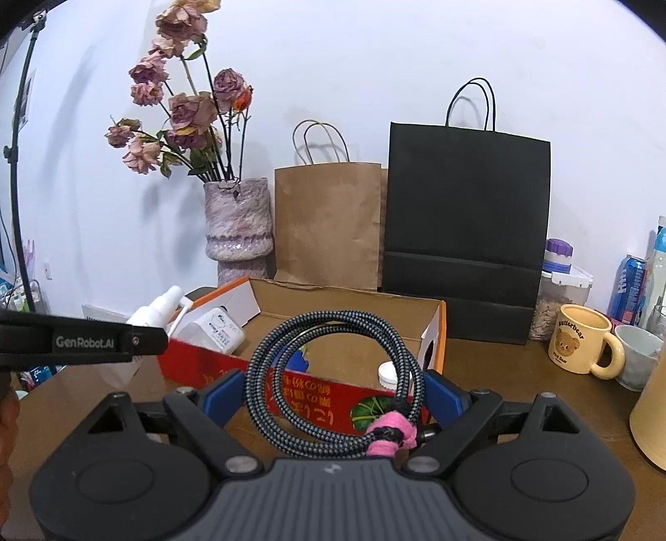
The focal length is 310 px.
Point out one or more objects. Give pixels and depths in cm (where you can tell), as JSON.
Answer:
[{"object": "jar", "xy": [558, 291], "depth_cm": 40.8}, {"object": "pink tie", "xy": [395, 420]}, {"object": "grey cup", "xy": [637, 357]}, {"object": "coiled braided cable", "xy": [333, 319]}, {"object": "blue can", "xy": [629, 287]}, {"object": "yellow bear mug", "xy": [578, 345], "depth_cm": 34.4}]

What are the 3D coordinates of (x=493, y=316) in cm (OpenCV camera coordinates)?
(25.4, 2.6, 44.9)

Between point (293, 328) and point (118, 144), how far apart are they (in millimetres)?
662

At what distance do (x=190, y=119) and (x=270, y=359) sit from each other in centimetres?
43.2

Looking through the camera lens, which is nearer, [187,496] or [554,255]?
[187,496]

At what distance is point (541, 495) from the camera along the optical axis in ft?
0.128

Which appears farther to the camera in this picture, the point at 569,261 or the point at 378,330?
the point at 569,261

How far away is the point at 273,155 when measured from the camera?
581 millimetres

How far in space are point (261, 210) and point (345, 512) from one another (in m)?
0.556

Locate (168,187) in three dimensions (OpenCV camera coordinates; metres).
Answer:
(-0.428, -0.292, 0.679)

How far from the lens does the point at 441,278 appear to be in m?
0.460

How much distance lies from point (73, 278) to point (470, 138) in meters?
1.433

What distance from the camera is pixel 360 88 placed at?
48.5 centimetres

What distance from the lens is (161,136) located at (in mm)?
482

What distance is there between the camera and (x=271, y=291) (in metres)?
0.528

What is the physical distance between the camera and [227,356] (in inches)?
11.42

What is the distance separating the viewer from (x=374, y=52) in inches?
17.59

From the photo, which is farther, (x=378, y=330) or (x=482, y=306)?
(x=482, y=306)
